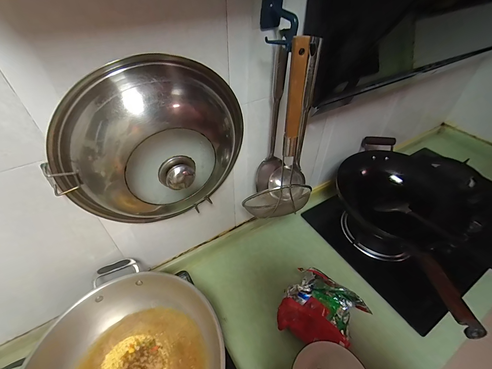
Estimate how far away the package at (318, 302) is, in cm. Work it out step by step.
Endpoints: (279, 305), (350, 344)
True size ≈ 19.1 cm
Apparent size = √((350 − 279)² + (344 − 305)²) = 81 px
Focal length ≈ 240 px
Distance = focal length × true size / apparent size = 240 × 19.1 / 81 = 56.6 cm
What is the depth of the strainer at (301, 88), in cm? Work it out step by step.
Endpoints: (320, 37), (263, 218)
True size ≈ 38.1 cm
Apparent size = √((320 − 263)² + (218 − 37)²) = 190 px
Distance = focal length × true size / apparent size = 240 × 38.1 / 190 = 48.1 cm
